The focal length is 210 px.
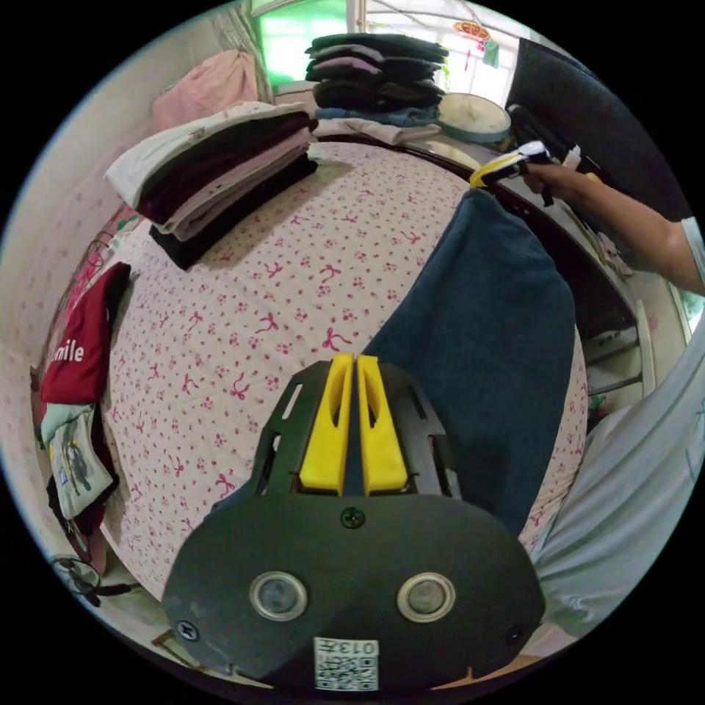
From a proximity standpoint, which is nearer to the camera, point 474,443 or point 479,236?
point 474,443

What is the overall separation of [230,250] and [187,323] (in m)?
0.165

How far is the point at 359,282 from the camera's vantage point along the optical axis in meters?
0.295

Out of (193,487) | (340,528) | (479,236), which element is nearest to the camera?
(340,528)

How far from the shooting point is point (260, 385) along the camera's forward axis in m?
0.255

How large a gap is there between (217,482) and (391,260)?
0.422 m

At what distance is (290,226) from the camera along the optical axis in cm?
34.0

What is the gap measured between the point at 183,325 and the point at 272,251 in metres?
0.206

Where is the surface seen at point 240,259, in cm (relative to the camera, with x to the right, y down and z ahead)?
(-21.0, -18.1, 32.0)

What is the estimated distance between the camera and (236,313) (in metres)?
0.287

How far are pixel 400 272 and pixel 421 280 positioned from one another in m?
0.040

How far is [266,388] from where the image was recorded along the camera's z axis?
0.253 metres

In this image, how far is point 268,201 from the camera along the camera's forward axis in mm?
373

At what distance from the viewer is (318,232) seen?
0.330 meters

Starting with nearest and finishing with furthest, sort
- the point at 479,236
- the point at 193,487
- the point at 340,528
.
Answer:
the point at 340,528 < the point at 193,487 < the point at 479,236

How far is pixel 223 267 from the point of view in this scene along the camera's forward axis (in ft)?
1.039

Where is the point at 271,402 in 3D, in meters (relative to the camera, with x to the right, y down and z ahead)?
(-0.107, 0.055, 0.248)

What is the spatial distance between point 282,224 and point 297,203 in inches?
3.05

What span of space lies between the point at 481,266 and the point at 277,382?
360 millimetres

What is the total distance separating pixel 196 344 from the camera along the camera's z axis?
27.4cm

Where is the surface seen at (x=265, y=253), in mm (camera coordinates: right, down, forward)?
(-159, -186, 320)

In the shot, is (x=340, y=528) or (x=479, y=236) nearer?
(x=340, y=528)
